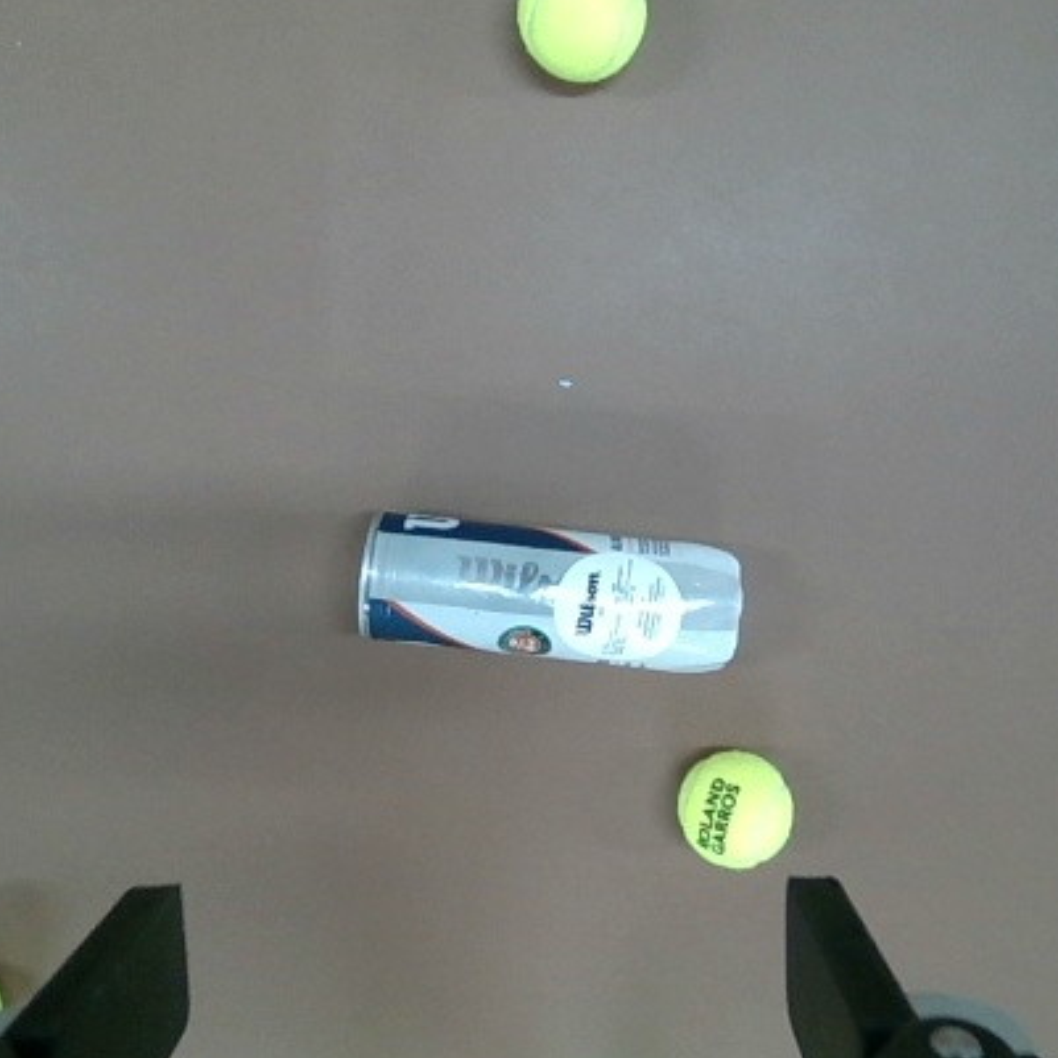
Can the hand, opened 3 centimetres, get around the can at (x=447, y=584)? (Y/N)
=> N
Need the can at (x=447, y=584)'s length.
=> Lengthwise, the can at (x=447, y=584) comes in at around 20.9 centimetres.
What distance is the can at (x=447, y=584) from the camera at?
=> In this image, the depth of the can at (x=447, y=584) is roughly 55.6 centimetres.
